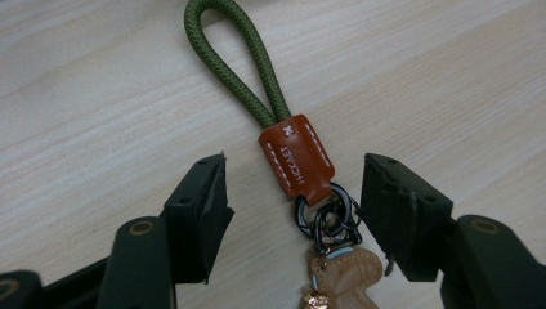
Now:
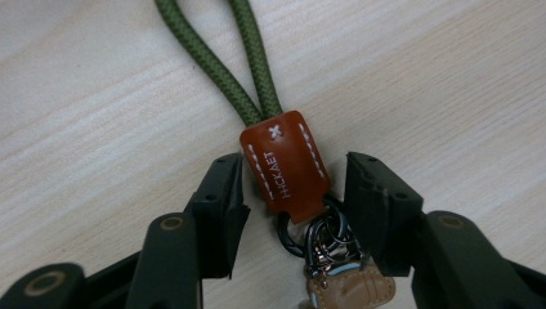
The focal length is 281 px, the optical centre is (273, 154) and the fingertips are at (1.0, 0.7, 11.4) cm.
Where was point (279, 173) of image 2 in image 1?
[294, 163]
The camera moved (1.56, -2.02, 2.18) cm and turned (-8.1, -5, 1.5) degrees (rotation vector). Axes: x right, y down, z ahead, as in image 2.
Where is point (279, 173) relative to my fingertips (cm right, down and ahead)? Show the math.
In image 1: (294, 163)
Lens distortion: small
With the camera's turn undone = (294, 163) rotated by (8.1, 5, -1.5) degrees = (319, 122)
Disparity in y = 122 - 173 = -51 px
Pixels from centre = 122 - 154 = -32 px
Depth = (focal length * move down - pixels from centre * move ahead) / disparity = (281 * (-2.02) - (-32) * 2.18) / (-51) = (-567.62 - (-69.76)) / (-51) = -497.86 / (-51) = 9.8 cm
Right of the camera = (x - centre x) * depth / focal length = (279 - 273) * 9.8 / 281 = 0.2 cm
Down from the camera = (y - centre y) * depth / focal length = (173 - 154) * 9.8 / 281 = 0.7 cm
Offset = (right, down, depth) - fingertips = (0.2, 0.7, 9.8) - (1.0, 0.7, 11.4) = (-0.8, 0.0, -1.6) cm
Between the fingers? yes
